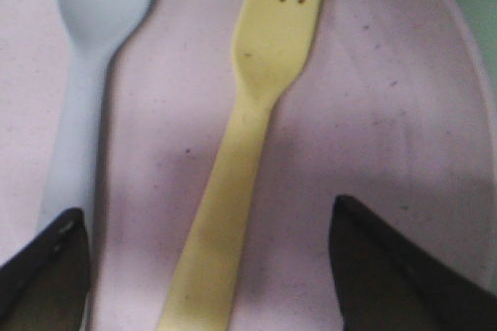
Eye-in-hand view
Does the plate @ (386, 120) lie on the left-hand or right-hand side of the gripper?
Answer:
Pretty sure it's right.
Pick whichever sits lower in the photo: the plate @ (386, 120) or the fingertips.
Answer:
In the photo, the fingertips appear lower than the plate @ (386, 120).
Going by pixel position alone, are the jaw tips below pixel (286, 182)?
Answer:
Yes.
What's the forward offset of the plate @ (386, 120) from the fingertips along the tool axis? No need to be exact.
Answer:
It's 2 in.
